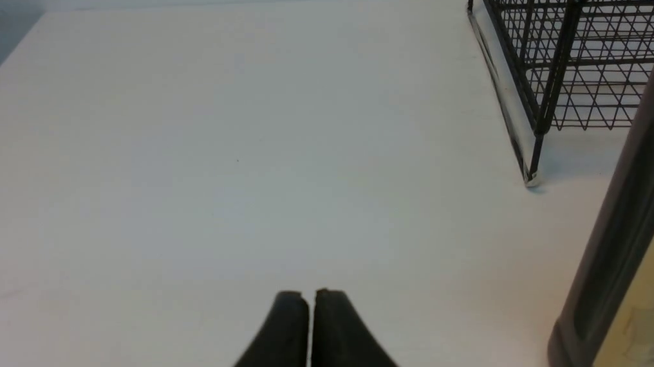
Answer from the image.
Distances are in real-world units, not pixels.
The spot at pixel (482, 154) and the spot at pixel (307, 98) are 13.8 cm apart.
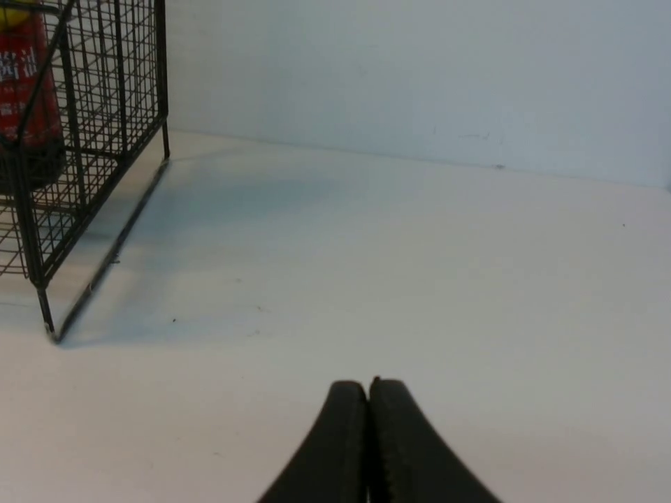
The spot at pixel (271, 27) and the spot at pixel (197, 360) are 30.8 cm apart.
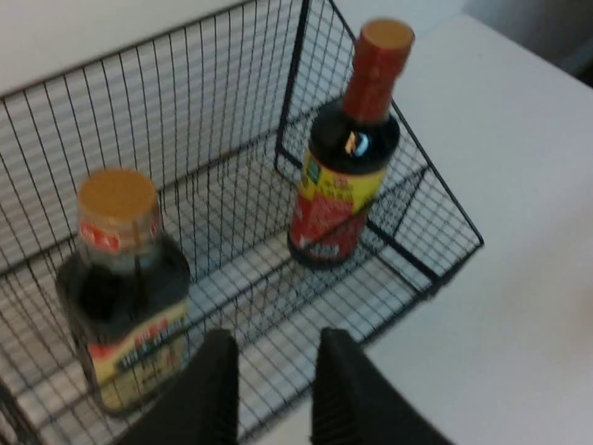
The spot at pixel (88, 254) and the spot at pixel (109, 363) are 8.3 cm apart.
